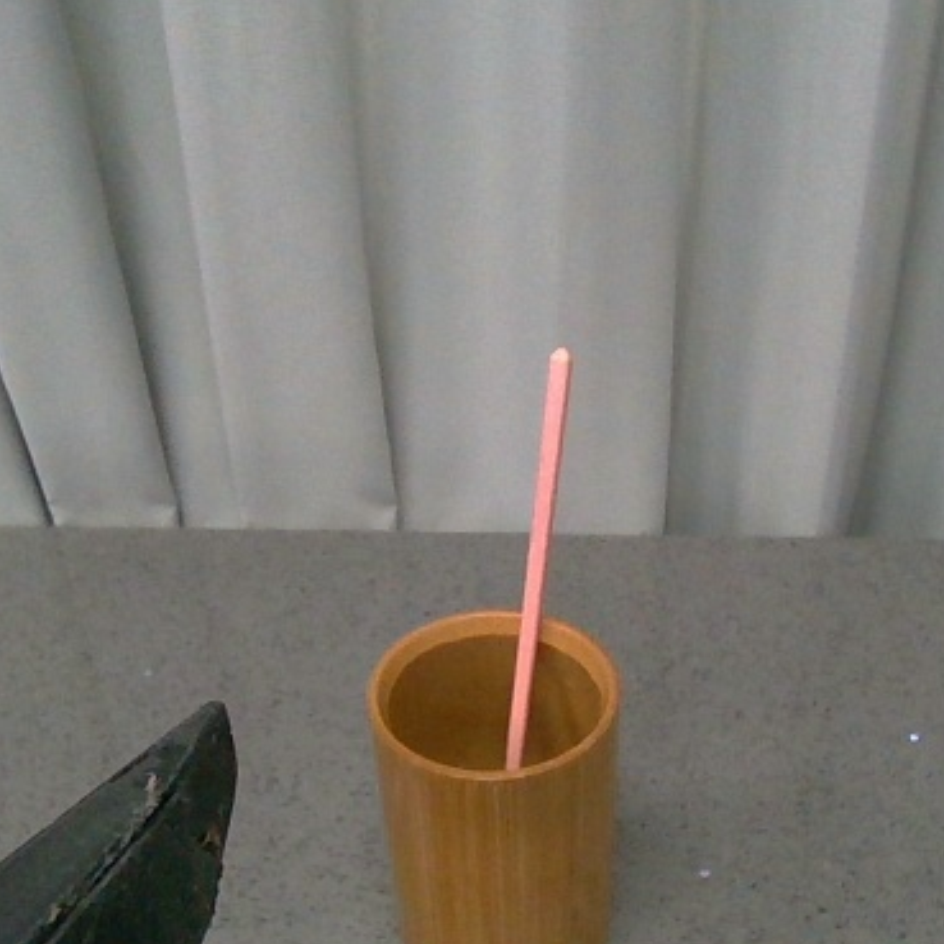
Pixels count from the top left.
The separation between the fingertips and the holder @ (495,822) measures 0.227 meters.
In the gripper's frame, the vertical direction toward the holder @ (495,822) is down.
